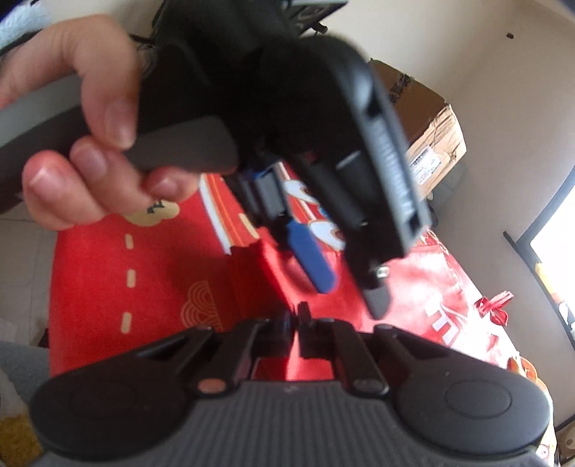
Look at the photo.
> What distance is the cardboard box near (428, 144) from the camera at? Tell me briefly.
43.3cm or so.
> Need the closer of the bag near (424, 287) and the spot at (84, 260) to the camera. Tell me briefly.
The spot at (84, 260) is nearer the lens.
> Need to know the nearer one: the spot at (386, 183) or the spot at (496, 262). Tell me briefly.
That would be the spot at (386, 183).
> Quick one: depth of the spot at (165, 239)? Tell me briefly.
Around 16.8cm.
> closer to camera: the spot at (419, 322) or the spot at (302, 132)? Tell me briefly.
The spot at (302, 132) is closer.
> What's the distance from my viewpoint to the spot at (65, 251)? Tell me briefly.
The camera is 11.3cm from the spot at (65, 251).
